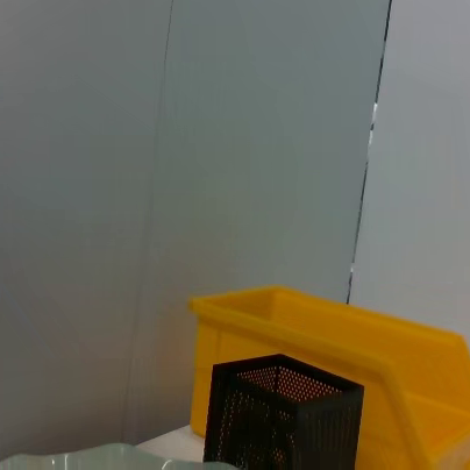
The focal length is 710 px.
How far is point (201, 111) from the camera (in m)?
0.66
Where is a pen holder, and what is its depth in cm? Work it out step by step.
Location: (280, 412)
Endpoints: (209, 407), (360, 422)
Span in the image = √((360 − 209)² + (422 − 407)²) = 152 px
True span ≈ 9.6 cm
Distance = focal length × true span ÷ span in the image = 710 × 9.6 ÷ 152 = 44.8 cm
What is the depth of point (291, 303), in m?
0.69
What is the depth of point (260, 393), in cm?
43.8
